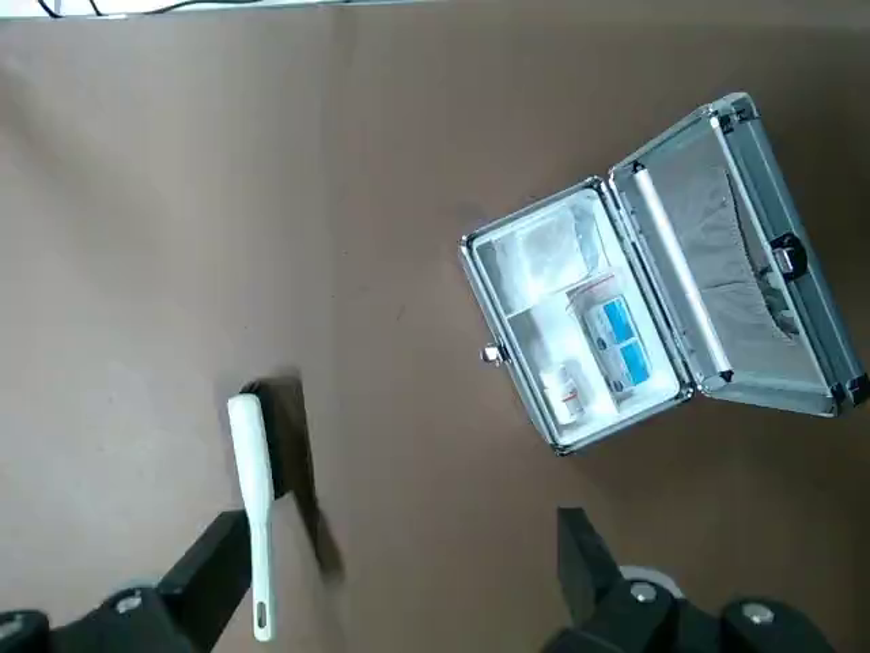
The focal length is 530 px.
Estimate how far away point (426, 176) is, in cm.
64.9
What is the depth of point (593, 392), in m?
0.557
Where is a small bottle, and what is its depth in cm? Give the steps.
Position in the image: (560, 388)
Edges: (552, 369), (571, 421)
Size in pixels = sqrt((571 - 552)**2 + (421 - 369)**2) = 55 px
Physical size ~ 5.8 cm
Distance from the camera = focal length * physical size / size in pixels = 530 * 5.8 / 55 = 55.9 cm
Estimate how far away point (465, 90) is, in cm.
64.4
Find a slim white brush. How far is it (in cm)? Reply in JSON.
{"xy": [242, 407], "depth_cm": 60.5}
